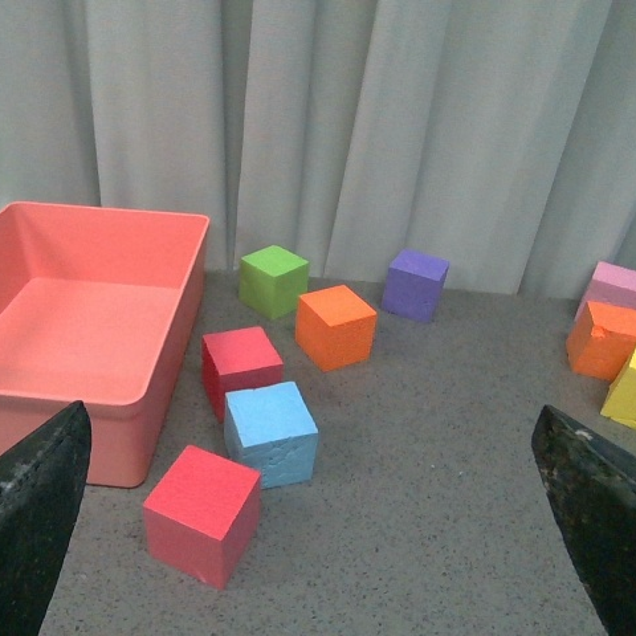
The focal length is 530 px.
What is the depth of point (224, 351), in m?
0.481
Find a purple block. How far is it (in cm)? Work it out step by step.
Pixel: (416, 274)
Edges: (404, 315), (423, 253)
Size in pixels = √((423 - 404)² + (315 - 253)²) = 65 px
Physical size ≈ 7.9 cm
Distance = focal length × physical size / size in pixels = 530 × 7.9 / 65 = 64.4 cm
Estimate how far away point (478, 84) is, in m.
0.578
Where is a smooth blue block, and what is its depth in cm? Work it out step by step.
Pixel: (269, 427)
Edges: (262, 387), (279, 485)
Size in pixels = √((279 - 262)² + (485 - 387)²) = 99 px
Physical size ≈ 8.0 cm
Distance = focal length × physical size / size in pixels = 530 × 8.0 / 99 = 42.8 cm
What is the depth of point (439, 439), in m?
0.485
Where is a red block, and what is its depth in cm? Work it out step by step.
Pixel: (202, 509)
Edges: (175, 566), (227, 460)
Size in pixels = √((227 - 175)² + (566 - 460)²) = 118 px
Physical size ≈ 7.9 cm
Distance = focal length × physical size / size in pixels = 530 × 7.9 / 118 = 35.5 cm
